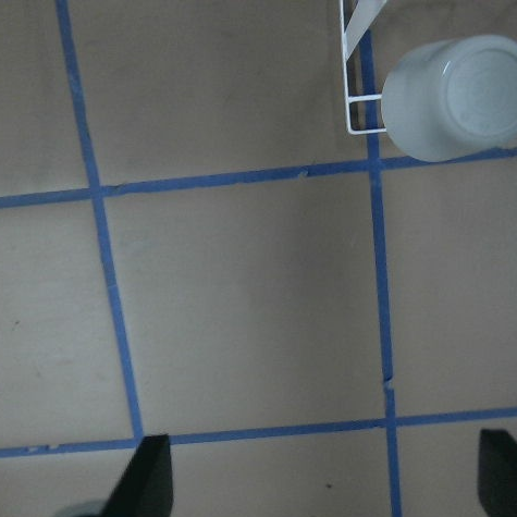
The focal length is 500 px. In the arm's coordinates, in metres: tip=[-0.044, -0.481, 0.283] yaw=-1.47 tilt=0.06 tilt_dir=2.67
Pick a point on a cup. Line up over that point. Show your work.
Cup: at (459, 97)
Where the gripper would land: (309, 280)
Error right in the picture ~ 0.075 m
Error up in the picture ~ 0.126 m
Picture right, in the arm's axes = (cos(yaw), sin(yaw)) = (cos(-1.47), sin(-1.47)) = (0.101, -0.995)
Picture up, in the arm's axes = (-sin(yaw), cos(yaw)) = (0.995, 0.101)
Move = error right * picture right + error up * picture up = 0.075 * (0.101, -0.995) + 0.126 * (0.995, 0.101) = (0.133, -0.062) m
Goal = tip + move = (-0.044, -0.481) + (0.133, -0.062) = (0.089, -0.543) m
Distance to move = sqrt(0.133**2 + (-0.062)**2) = 0.147 m
Lined up before moving (within 0.02 m)? 0.147 >= 0.02, so no
